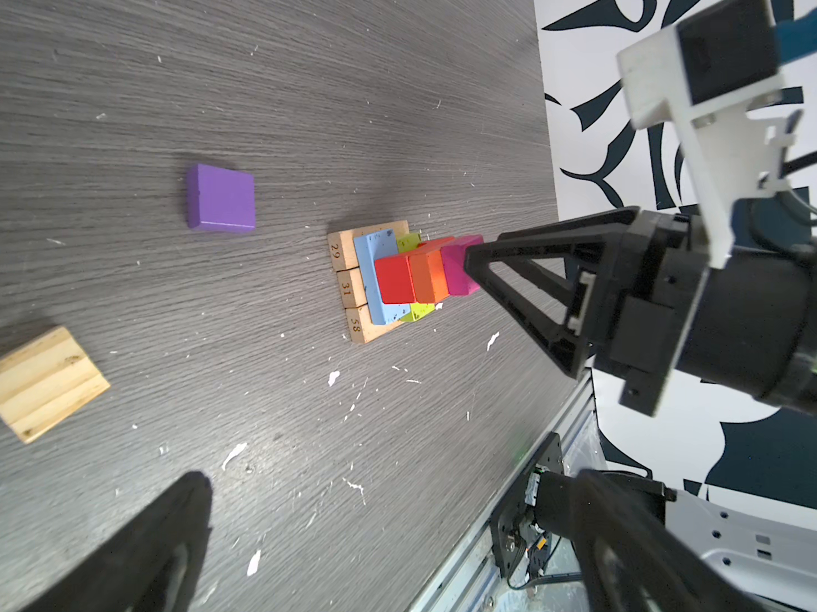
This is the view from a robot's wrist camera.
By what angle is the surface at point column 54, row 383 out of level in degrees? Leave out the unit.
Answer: 0
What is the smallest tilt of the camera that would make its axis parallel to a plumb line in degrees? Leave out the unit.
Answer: 51
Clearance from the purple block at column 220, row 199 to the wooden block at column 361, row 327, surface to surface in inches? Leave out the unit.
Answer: 3
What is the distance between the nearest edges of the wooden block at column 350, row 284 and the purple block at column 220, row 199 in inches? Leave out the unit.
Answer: 3
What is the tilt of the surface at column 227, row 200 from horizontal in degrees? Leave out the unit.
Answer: 1
